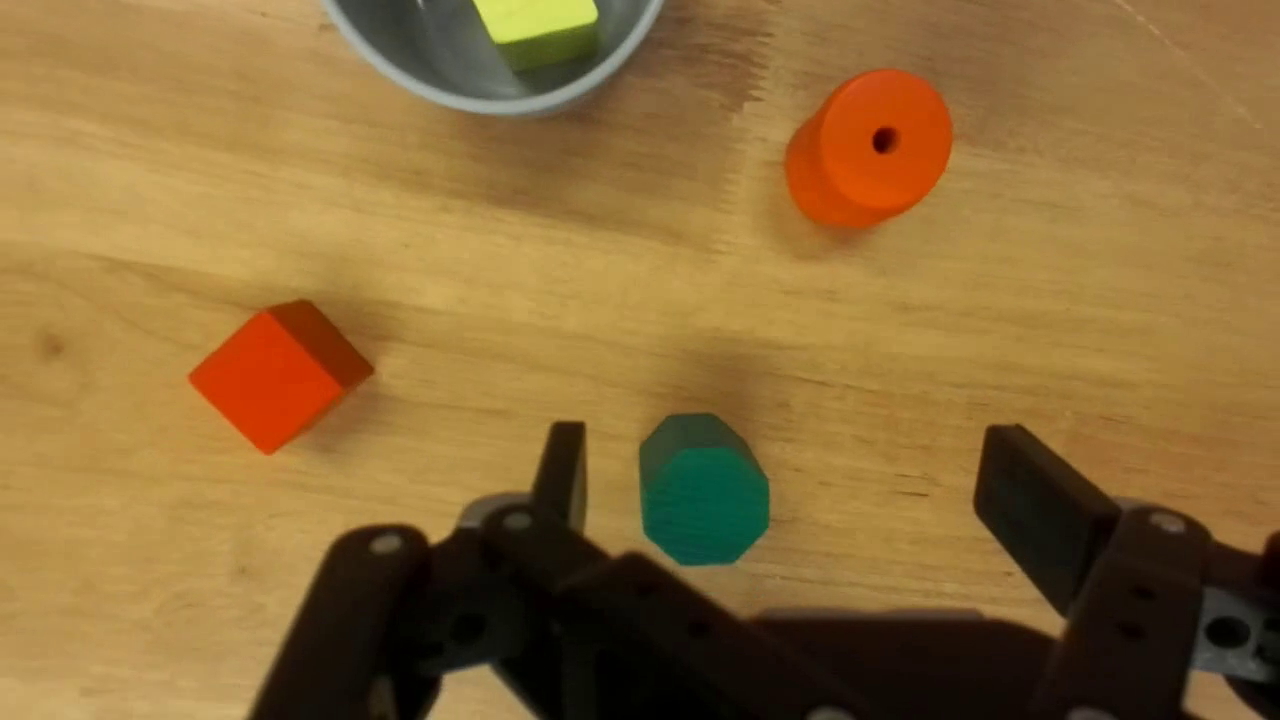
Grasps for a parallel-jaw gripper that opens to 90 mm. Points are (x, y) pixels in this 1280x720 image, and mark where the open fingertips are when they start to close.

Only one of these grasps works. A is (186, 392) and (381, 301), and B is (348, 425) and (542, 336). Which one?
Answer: A

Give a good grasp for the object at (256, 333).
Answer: [[182, 310], [388, 446]]

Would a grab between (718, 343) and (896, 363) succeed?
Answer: No

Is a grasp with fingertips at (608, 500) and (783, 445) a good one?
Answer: Yes

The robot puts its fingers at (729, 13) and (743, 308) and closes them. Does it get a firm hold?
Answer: No

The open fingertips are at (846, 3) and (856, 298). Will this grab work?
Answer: Yes

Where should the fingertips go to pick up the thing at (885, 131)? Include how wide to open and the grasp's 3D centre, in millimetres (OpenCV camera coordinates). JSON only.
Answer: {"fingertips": [[825, 54], [871, 253]], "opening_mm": 61, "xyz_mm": [62, -63, 223]}

